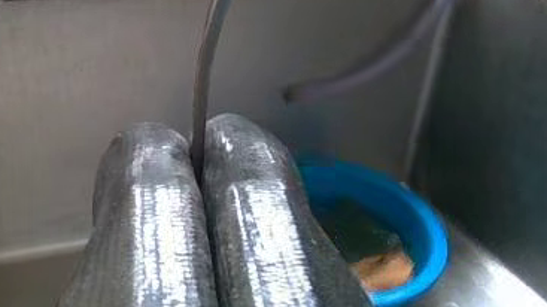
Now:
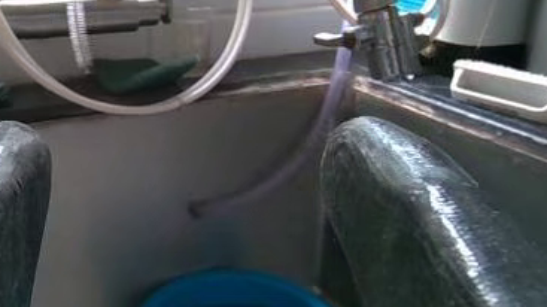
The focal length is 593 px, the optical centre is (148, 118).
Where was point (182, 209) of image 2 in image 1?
[276, 93]
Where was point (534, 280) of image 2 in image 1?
on the gripper
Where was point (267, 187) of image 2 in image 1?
[367, 75]
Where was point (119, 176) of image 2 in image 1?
[214, 54]
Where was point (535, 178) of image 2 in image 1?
out of view
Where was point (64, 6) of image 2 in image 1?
out of view
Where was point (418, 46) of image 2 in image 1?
out of view
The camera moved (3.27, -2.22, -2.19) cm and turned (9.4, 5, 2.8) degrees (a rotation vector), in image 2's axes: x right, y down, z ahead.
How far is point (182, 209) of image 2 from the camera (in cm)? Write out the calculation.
In image 1: (276, 93)
Lens distortion: small
Corrected for the turn = (276, 93) rotated by (-9.4, -5, -2.8) degrees = (224, 185)
Disparity in x = 224 - 182 = 42 px
Pixels from centre = 224 - 148 = 76 px
Depth = (focal length × move right - pixels from centre × move ahead) / disparity = (593 × 3.27 - 76 × (-2.19)) / 42 = (1939.11 - (-166.44)) / 42 = 2105.55 / 42 = 50.1 cm
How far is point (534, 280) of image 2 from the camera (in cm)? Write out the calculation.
In image 1: it moves with the camera, so can't triangulate
Depth ≈ 5.9 cm
